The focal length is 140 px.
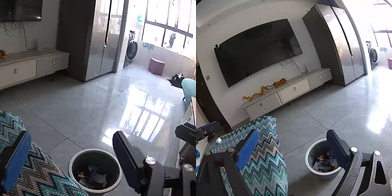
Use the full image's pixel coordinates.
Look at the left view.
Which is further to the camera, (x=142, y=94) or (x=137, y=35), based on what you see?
(x=137, y=35)

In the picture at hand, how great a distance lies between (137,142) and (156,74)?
2.72 meters

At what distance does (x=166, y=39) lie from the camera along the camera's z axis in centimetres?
336.4

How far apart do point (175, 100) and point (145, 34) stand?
2253 mm

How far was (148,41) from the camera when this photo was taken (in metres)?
3.61

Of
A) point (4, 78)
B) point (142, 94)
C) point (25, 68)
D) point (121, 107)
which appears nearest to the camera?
point (4, 78)

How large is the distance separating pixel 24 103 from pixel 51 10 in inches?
54.09

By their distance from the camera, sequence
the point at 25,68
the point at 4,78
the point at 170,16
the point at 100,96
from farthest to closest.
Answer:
the point at 170,16
the point at 100,96
the point at 25,68
the point at 4,78

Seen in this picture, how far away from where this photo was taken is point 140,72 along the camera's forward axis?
3.27 m

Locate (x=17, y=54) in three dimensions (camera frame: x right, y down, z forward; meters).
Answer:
(-0.941, -0.524, 1.442)

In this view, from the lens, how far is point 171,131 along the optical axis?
1414 mm

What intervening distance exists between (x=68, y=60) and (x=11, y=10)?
108.6 centimetres

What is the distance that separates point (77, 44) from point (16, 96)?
3.506 ft

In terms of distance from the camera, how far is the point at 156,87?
2.57 metres

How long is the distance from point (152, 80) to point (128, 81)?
73.3cm

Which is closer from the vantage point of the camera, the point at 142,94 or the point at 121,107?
the point at 121,107

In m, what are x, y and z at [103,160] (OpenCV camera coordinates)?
(0.040, 0.326, 0.691)

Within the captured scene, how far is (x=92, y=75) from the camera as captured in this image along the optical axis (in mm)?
2130

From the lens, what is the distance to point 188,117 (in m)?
1.13

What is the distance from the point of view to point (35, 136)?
3.254 feet

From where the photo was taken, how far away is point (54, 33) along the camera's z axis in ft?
6.35

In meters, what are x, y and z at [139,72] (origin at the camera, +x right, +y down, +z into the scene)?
(1.008, -0.588, 3.258)

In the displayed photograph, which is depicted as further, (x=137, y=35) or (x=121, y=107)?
(x=137, y=35)
